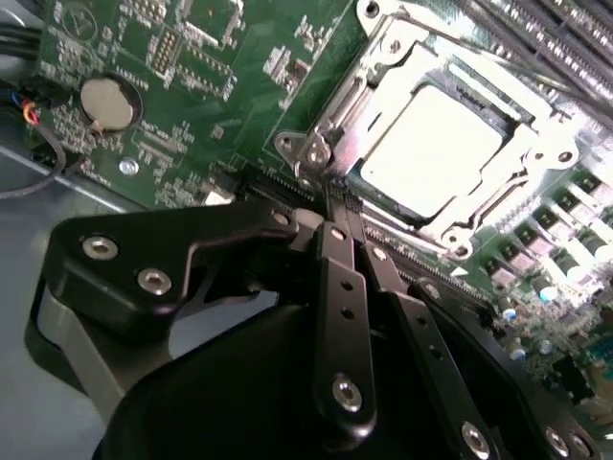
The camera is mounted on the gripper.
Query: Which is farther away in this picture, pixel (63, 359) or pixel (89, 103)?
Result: Pixel (89, 103), I'd say.
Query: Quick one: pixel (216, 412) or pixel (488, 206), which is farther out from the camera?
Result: Farther: pixel (488, 206)
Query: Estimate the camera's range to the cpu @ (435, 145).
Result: Close to 0.141 m.
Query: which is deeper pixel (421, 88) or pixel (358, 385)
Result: Pixel (421, 88) is further away.
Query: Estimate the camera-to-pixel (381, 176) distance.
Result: Looks like 0.149 m.
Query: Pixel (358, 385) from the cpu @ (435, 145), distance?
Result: Around 0.102 m.
